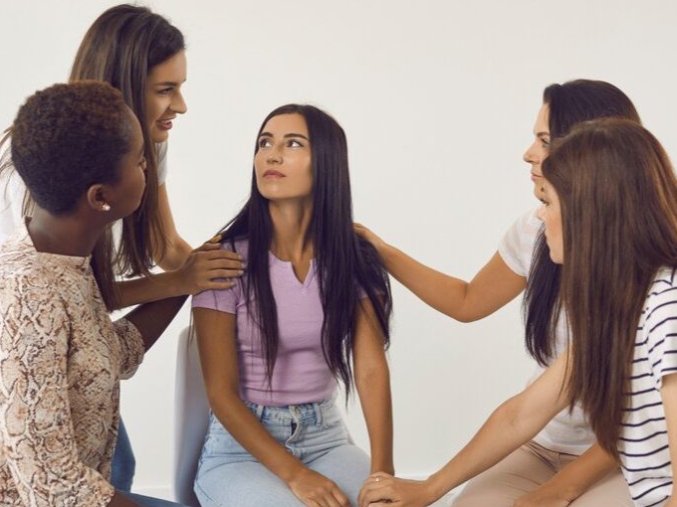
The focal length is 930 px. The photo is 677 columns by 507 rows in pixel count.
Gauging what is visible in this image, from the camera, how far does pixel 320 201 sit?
1.99 m

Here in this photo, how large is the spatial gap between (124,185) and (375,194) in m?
2.06

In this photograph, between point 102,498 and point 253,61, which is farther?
point 253,61

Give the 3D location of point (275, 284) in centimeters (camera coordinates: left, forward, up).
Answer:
(13, 194, -7)

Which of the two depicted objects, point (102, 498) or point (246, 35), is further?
point (246, 35)

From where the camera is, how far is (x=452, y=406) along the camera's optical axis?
11.4ft

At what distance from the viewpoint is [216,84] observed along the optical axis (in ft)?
10.7

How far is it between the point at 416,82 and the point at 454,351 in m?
1.00

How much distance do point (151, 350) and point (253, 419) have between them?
5.17 feet

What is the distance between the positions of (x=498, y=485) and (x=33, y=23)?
2.29 metres

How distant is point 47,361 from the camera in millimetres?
1202

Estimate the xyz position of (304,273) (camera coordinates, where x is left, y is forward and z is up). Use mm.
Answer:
(74, 1984, -44)

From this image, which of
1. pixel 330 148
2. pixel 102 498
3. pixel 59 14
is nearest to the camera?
pixel 102 498

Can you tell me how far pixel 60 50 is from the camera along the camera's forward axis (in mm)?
3195

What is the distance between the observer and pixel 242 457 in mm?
1811

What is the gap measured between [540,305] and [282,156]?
63cm

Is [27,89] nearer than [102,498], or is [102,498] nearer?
[102,498]

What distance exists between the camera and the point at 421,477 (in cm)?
349

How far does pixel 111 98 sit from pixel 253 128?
1.97 meters

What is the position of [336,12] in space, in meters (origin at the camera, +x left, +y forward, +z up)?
(0.01, 3.31, 0.86)

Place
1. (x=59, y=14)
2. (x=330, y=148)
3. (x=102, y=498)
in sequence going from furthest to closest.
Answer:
(x=59, y=14) → (x=330, y=148) → (x=102, y=498)

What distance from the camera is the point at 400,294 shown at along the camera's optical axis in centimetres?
341

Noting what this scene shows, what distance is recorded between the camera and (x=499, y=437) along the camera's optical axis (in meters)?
1.60
